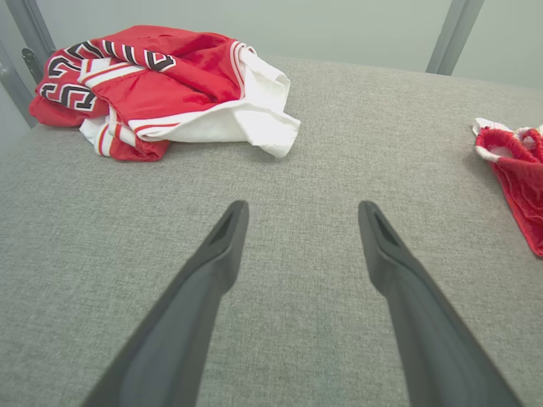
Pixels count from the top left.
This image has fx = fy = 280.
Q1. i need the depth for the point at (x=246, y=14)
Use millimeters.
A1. 621

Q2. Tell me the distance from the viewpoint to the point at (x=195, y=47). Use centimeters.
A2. 27.8

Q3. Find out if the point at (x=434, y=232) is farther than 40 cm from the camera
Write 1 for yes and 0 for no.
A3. 0

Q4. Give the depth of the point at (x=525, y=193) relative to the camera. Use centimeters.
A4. 18.4

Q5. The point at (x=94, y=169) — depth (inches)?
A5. 8.8

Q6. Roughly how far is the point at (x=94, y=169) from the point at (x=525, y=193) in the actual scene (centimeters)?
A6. 32.6

